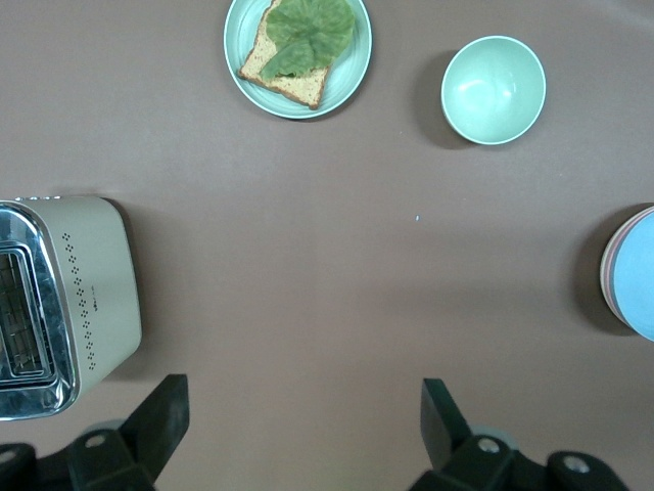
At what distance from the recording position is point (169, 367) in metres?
0.625

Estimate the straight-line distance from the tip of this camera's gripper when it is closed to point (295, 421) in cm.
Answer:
52.3

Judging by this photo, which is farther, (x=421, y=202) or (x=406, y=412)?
(x=406, y=412)

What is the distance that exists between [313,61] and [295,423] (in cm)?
54.4

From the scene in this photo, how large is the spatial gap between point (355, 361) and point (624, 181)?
0.482 meters

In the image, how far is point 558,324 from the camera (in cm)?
61.0

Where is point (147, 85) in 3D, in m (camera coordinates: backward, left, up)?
(-0.559, 0.259, 0.234)

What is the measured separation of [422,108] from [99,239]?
0.472m

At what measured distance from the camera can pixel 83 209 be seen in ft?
1.652

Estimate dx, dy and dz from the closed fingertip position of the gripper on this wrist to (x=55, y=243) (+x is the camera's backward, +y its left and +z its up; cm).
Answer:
(-26.6, 29.1, 6.9)

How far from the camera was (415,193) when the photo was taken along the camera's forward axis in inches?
22.84

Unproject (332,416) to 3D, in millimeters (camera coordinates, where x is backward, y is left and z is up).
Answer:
(-636, -4, -268)

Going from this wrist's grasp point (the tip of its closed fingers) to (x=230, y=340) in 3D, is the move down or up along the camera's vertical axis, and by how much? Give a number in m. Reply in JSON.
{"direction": "down", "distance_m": 0.078}

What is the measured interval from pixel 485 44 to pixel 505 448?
547 millimetres

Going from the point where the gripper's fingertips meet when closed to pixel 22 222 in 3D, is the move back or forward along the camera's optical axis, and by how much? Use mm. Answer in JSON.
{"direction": "forward", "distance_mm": 248}

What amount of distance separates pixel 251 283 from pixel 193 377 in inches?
7.20

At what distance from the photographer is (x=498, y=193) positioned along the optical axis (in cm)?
58.0

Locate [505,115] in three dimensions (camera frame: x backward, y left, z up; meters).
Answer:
(-0.548, -0.244, 0.188)

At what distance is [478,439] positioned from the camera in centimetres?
10.9

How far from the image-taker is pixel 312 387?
0.628m

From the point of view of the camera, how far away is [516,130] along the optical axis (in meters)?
0.536

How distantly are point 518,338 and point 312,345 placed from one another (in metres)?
0.322

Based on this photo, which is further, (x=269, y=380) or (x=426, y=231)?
(x=269, y=380)

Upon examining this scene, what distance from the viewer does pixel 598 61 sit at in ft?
1.806
